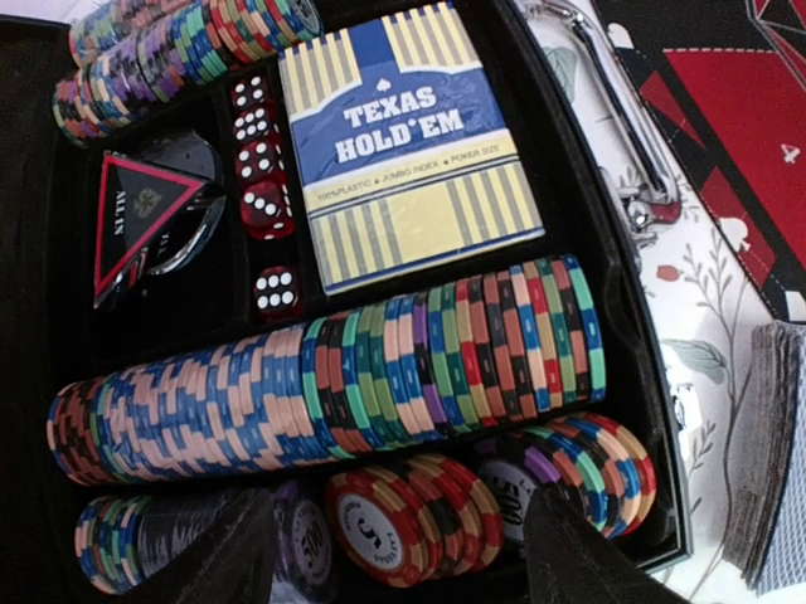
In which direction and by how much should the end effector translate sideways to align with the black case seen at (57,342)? 12.7 centimeters left
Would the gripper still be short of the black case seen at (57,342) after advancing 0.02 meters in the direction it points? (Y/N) Y
